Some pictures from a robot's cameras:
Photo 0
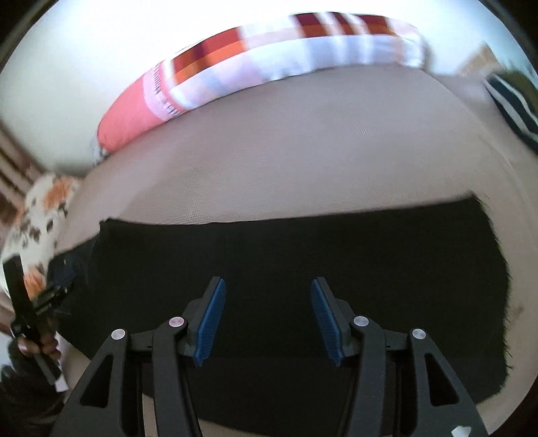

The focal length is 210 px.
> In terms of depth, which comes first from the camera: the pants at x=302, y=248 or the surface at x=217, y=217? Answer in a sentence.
Comparing the pants at x=302, y=248 with the surface at x=217, y=217, the nearer to the camera is the pants at x=302, y=248.
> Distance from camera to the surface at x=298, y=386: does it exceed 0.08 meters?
yes
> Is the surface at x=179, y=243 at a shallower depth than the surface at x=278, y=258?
no
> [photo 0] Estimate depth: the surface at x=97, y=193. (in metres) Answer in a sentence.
The surface at x=97, y=193 appears at a camera distance of 0.429 meters.
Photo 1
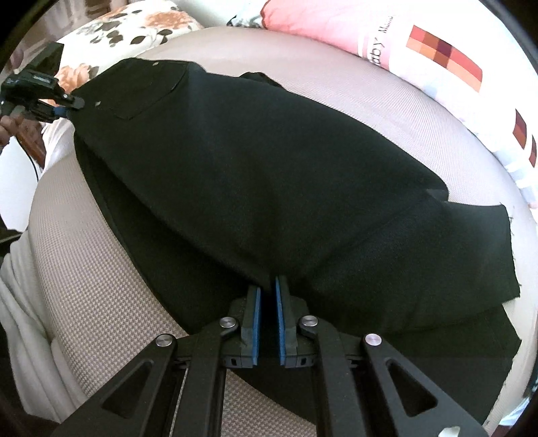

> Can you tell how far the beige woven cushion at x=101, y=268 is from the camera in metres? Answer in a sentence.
By my estimate, the beige woven cushion at x=101, y=268 is 0.130 meters from the camera.
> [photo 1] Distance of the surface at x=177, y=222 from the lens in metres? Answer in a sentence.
From the lens, the surface at x=177, y=222 is about 0.126 meters away.
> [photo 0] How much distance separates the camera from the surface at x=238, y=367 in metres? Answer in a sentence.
Measured from the camera, the surface at x=238, y=367 is 0.144 meters away.
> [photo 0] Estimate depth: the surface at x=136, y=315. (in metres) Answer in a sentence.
The picture puts the surface at x=136, y=315 at a depth of 0.197 meters.
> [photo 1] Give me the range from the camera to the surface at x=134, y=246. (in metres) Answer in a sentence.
The camera is separated from the surface at x=134, y=246 by 0.125 meters.
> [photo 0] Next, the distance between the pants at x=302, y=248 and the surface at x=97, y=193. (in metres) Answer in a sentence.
The segment joining the pants at x=302, y=248 and the surface at x=97, y=193 has a length of 0.578 meters.
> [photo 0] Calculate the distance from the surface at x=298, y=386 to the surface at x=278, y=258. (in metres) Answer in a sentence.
Taking depth into account, the surface at x=298, y=386 and the surface at x=278, y=258 are 0.111 meters apart.
